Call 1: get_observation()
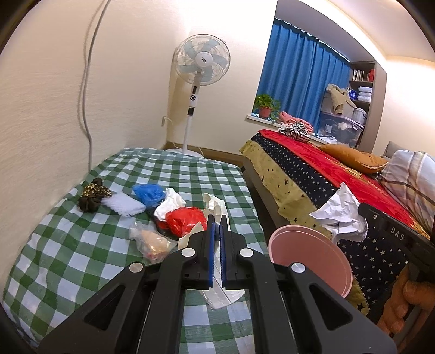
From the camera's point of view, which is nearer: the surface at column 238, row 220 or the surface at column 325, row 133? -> the surface at column 238, row 220
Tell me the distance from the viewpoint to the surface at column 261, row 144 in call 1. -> 1054 mm
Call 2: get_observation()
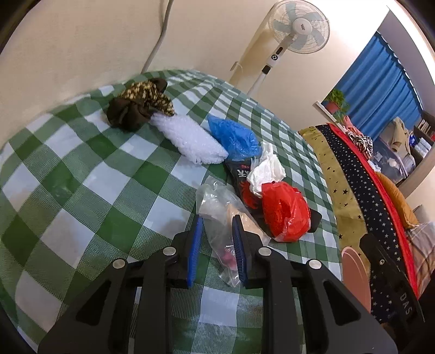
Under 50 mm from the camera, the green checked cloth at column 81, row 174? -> no
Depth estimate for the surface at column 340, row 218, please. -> 457 mm
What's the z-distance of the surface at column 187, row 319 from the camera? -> 84 mm
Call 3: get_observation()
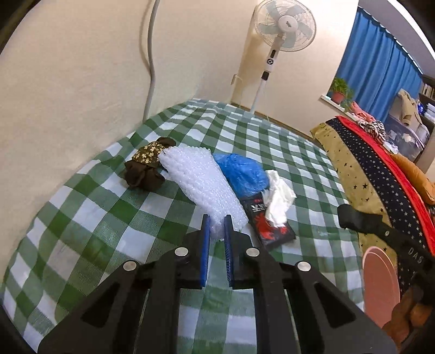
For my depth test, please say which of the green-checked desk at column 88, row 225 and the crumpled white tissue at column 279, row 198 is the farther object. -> the crumpled white tissue
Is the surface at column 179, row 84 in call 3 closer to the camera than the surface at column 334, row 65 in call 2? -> yes
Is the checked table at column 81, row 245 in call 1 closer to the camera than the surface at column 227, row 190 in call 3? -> no
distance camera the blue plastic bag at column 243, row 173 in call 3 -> 224 mm
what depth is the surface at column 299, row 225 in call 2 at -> 168 mm
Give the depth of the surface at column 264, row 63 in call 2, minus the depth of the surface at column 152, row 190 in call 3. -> 950 mm
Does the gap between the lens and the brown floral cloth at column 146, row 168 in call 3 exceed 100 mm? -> yes
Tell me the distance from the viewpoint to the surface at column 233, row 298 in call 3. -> 132 mm
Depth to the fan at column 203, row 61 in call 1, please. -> 1007 mm
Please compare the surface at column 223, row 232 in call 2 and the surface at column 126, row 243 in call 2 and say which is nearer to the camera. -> the surface at column 126, row 243 in call 2
